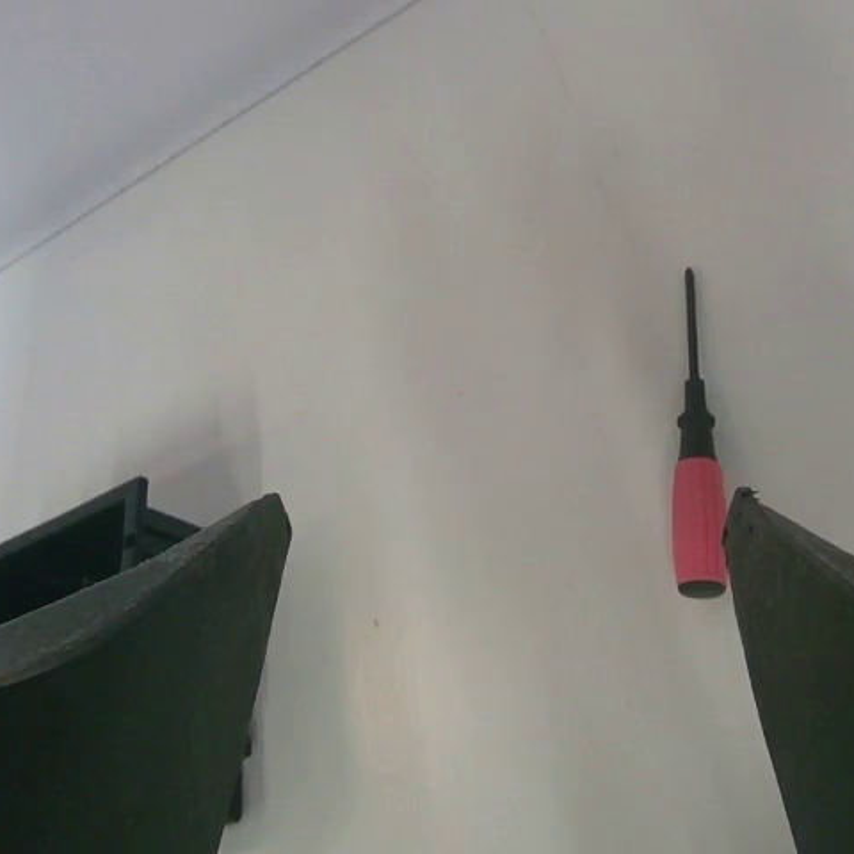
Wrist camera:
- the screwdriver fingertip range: 16.5cm
